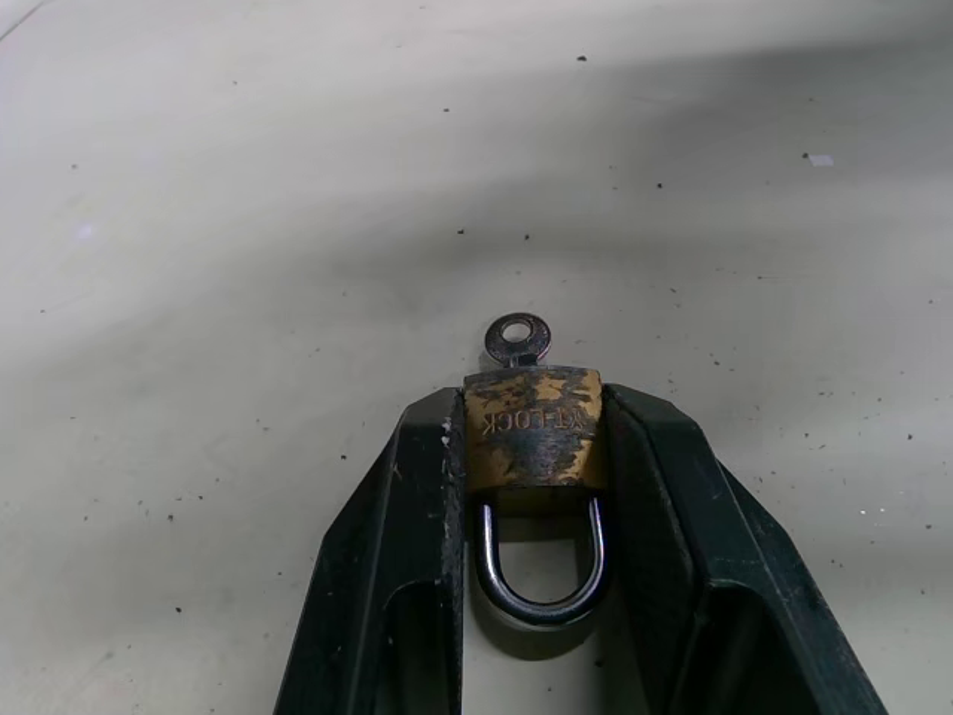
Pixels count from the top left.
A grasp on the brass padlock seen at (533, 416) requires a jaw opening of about 0.8 inches.
